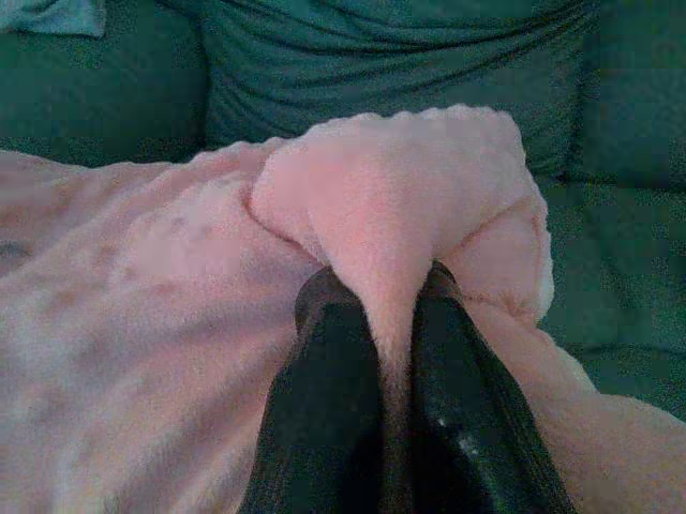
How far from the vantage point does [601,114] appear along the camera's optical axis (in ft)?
1.689

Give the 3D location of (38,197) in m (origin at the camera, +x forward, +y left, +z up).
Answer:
(0.147, 0.105, 0.019)

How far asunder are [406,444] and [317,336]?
0.83 inches

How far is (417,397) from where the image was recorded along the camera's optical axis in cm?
6.1

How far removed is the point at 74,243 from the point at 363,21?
0.461 meters

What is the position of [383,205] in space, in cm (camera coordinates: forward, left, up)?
(7.8, -0.7, 0.9)

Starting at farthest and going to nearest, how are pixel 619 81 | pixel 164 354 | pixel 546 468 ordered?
pixel 619 81
pixel 164 354
pixel 546 468

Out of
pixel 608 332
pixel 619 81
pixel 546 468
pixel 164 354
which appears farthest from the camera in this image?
pixel 619 81

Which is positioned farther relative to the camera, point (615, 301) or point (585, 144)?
point (585, 144)

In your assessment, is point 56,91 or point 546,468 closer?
point 546,468

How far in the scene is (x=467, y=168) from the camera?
11.5cm

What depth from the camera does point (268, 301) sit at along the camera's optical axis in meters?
0.099

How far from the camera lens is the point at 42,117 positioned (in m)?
0.420

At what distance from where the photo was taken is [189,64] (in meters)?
0.577

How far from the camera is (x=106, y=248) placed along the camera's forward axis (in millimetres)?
126

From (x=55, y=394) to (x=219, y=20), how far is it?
1.859 feet

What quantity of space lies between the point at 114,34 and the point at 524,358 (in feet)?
1.989

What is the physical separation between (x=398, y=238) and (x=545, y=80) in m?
0.525

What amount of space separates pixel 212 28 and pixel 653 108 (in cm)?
54.3

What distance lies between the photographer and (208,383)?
87 mm

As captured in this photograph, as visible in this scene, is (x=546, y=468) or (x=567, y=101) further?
(x=567, y=101)

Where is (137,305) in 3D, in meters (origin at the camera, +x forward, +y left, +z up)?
(0.101, 0.048, -0.012)

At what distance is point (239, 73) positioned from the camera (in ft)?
1.822
